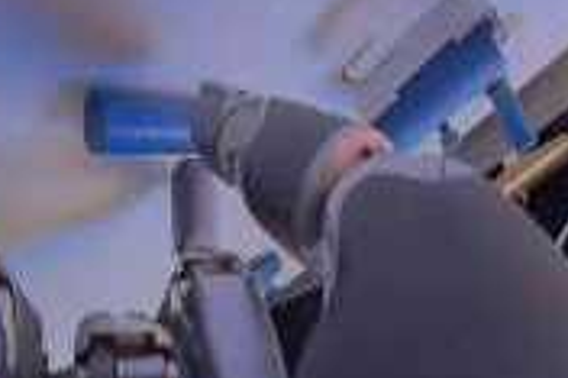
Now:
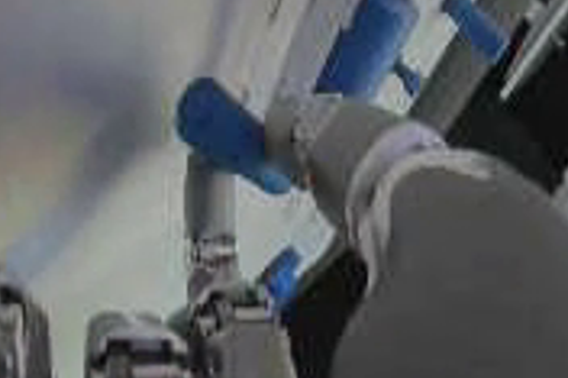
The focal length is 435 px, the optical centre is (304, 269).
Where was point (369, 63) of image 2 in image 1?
[463, 80]
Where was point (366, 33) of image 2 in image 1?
[470, 54]
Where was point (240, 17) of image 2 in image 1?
out of view
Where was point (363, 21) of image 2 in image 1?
[472, 41]
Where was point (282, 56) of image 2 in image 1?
[405, 31]
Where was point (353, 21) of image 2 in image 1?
[463, 38]
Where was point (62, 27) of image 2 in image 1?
out of view
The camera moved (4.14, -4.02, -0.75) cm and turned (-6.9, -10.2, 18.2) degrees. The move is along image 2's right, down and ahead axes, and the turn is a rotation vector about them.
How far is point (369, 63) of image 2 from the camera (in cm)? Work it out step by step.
Same point in image 1: (463, 80)
Lens distortion: too large to triangulate
Depth ~ 14.6 cm
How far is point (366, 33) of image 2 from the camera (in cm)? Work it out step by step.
Same point in image 1: (470, 54)
Lens distortion: too large to triangulate
Depth ~ 13.9 cm
